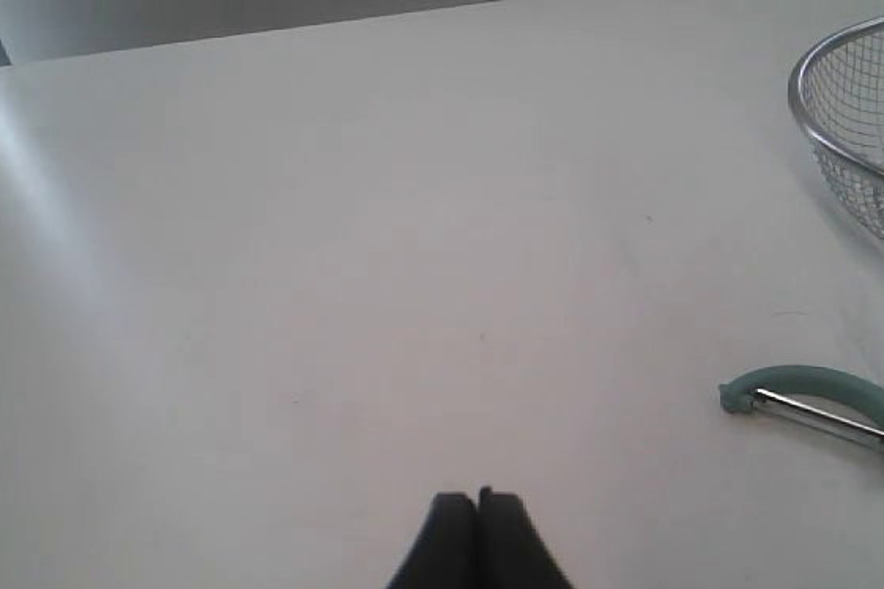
Q1. Sideways and up-down adjustment to point the claw at the basket at pixel (806, 118)? No need to be exact.
A1. Right: 146 mm, up: 44 mm

Q2. How far to go forward till I'm level with the basket at pixel (806, 118)? No need to be exact.
A2. Roughly 250 mm

Q3. By how much should the gripper move forward to bring its tips level with the peeler at pixel (823, 413)? No need to be exact.
A3. Roughly 171 mm

Q4. left or right of the gripper, the peeler at pixel (823, 413)?
A4. Right

